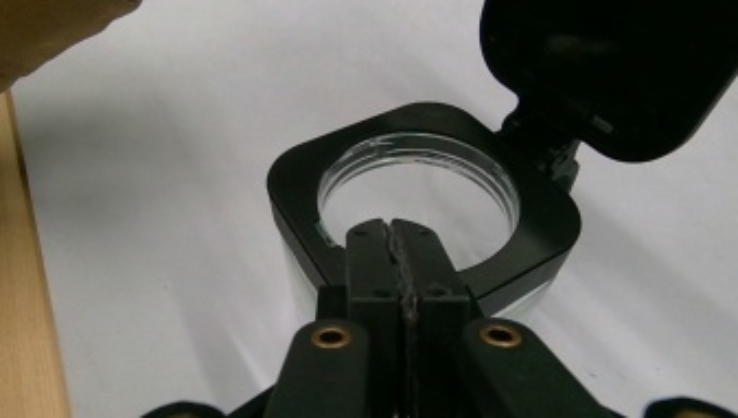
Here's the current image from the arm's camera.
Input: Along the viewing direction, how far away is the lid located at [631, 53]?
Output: 12.5 cm.
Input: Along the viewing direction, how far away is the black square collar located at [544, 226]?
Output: 12.8 cm.
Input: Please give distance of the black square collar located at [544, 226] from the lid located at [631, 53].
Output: 4.9 cm.
